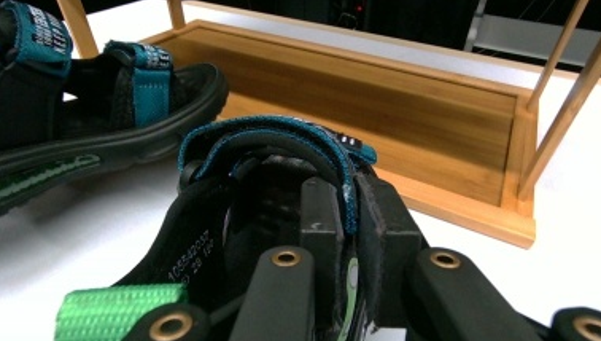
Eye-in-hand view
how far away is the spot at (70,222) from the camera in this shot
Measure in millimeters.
About 226 millimeters
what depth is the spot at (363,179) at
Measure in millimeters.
About 106 millimeters
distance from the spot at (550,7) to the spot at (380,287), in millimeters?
About 2199 millimeters
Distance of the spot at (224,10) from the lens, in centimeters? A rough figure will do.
About 62 centimeters
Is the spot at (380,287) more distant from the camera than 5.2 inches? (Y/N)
N
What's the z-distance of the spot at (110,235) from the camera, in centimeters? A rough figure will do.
About 22 centimeters
